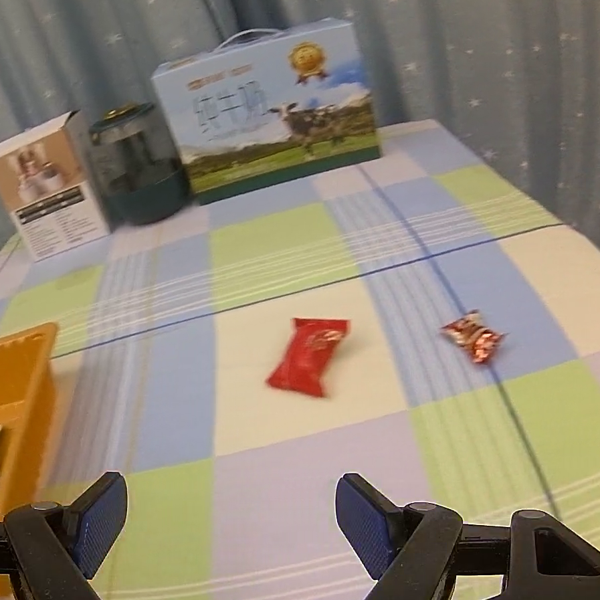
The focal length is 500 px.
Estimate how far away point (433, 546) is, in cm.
7.7
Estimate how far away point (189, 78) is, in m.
0.58
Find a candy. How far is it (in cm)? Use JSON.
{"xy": [468, 330], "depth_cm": 36.1}
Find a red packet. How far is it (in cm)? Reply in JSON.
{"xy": [312, 345], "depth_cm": 38.0}
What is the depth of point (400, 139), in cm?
68.4
